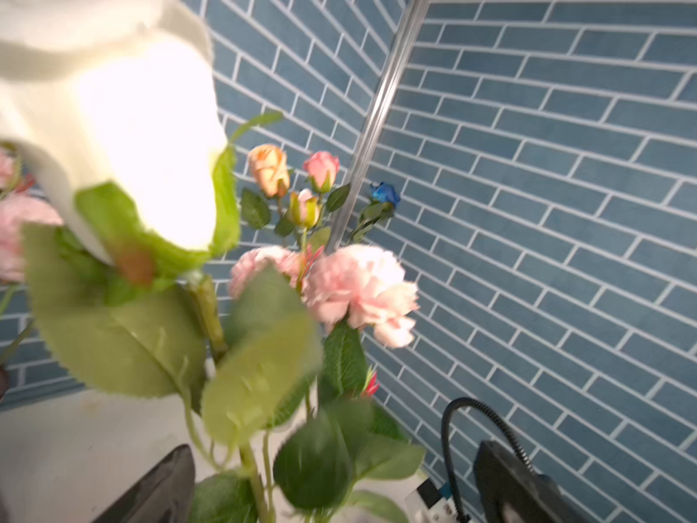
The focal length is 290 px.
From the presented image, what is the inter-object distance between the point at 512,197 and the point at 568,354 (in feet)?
0.910

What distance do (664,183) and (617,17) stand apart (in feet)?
0.827

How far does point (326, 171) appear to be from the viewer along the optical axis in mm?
479

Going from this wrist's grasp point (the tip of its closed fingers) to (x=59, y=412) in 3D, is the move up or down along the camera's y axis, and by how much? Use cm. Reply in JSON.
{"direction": "down", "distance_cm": 15.3}

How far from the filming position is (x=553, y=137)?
0.537 m

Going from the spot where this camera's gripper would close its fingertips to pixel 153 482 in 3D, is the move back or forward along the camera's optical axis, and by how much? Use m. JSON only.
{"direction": "back", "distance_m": 0.022}

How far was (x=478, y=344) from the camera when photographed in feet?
1.970

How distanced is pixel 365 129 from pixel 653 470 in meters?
0.785

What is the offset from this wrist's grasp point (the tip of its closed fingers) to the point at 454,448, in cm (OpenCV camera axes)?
(23.5, 32.8, 53.7)

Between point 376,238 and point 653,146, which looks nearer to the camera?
point 653,146

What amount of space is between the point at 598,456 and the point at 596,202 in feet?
1.302

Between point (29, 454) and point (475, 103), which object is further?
point (475, 103)

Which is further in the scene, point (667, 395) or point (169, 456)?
point (667, 395)

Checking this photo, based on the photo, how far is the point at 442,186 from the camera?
645mm

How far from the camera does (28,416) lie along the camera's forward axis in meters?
0.380

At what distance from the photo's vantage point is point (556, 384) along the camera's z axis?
52.8 centimetres

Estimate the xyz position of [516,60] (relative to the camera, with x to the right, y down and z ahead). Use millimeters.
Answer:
(304, -341, 570)

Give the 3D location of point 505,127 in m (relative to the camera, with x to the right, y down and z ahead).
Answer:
(0.292, -0.233, 0.578)

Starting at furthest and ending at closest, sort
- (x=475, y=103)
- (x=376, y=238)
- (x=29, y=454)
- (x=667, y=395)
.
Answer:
(x=376, y=238) > (x=475, y=103) > (x=667, y=395) > (x=29, y=454)

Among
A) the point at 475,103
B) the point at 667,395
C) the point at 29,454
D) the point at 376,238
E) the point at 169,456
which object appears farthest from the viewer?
the point at 376,238

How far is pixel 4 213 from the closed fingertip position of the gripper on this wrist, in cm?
28.9

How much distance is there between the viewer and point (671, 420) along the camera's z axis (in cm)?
45.0

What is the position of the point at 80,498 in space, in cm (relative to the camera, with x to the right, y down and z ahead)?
(-33.0, 27.2, 32.7)

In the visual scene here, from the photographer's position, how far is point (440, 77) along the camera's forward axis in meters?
0.649

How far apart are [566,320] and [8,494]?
81.7cm

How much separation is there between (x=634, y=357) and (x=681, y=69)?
396 mm

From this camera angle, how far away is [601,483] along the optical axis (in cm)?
49.2
